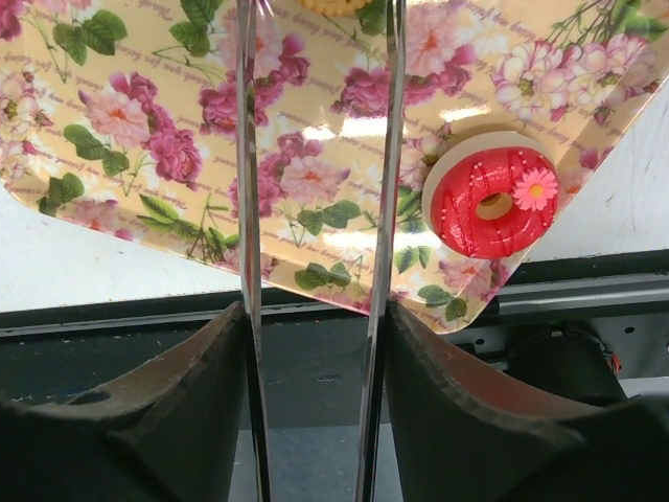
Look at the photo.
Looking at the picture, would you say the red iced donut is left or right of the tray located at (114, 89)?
Right.

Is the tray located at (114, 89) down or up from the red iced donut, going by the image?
Up.

